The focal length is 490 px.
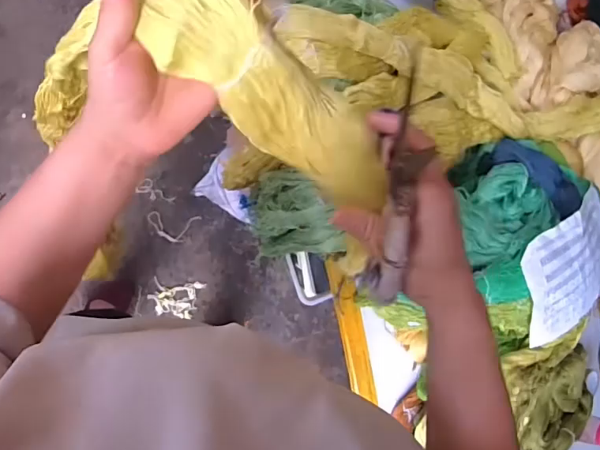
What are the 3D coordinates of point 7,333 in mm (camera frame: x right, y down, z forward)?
(-182, 74, 265)

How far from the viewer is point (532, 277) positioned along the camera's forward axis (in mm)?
744

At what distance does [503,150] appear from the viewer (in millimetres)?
855

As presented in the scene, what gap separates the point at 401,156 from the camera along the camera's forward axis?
30.9cm

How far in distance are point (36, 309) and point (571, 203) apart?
85.6cm

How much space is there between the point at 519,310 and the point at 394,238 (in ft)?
1.899

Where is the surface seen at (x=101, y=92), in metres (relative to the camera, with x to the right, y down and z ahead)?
(-0.117, -0.078, 0.264)

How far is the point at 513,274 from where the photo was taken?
742 millimetres

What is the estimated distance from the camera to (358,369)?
850mm

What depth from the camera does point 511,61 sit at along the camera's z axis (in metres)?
0.913

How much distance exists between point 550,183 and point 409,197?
656 millimetres

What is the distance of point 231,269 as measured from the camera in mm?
1465

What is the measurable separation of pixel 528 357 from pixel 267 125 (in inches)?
28.64

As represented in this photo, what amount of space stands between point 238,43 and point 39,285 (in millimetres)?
206

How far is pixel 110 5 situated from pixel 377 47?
24.56 inches

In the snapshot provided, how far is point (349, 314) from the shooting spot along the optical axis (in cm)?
83.0

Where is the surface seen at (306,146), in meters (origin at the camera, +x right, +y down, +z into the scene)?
(0.005, -0.053, 0.330)

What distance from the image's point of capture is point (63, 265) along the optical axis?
30.0 centimetres
